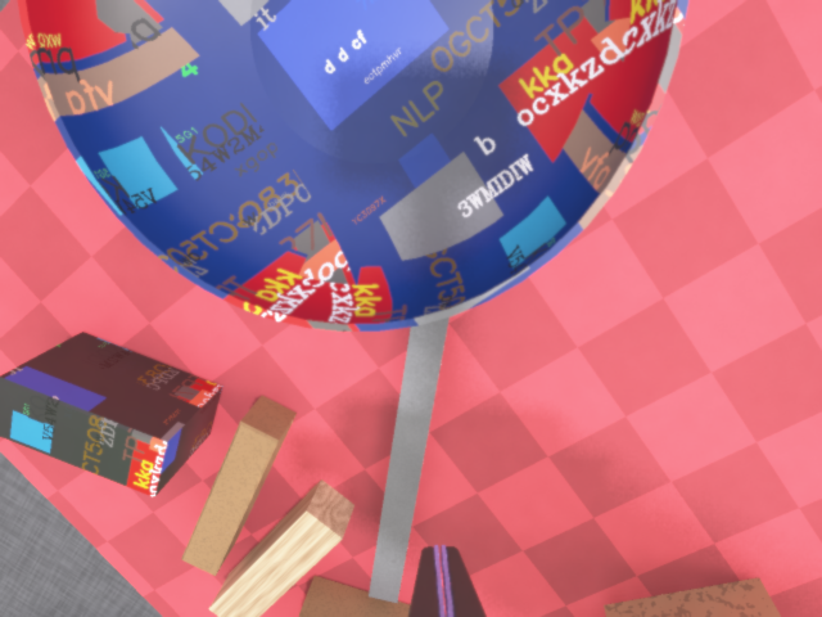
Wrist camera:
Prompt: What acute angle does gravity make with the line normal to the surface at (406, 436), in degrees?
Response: 0°

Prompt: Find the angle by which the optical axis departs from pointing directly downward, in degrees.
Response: 21°

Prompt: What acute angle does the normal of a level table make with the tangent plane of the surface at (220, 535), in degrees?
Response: 90°

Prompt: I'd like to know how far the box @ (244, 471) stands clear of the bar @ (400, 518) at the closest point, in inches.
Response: 1.5 in

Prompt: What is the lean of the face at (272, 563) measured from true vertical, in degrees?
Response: 90°

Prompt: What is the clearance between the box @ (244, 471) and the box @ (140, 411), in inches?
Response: 0.5 in

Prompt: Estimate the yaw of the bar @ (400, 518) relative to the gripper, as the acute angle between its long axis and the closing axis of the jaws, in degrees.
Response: 82°

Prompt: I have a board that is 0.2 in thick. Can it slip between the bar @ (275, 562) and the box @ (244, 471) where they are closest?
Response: yes

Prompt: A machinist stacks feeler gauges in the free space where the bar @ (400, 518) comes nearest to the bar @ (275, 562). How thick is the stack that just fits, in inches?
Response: 0.4 in

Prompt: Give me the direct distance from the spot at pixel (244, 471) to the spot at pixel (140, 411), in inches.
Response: 1.6 in

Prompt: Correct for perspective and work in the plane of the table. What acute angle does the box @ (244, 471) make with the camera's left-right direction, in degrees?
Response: 64°

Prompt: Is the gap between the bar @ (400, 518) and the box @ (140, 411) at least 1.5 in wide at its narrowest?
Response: yes

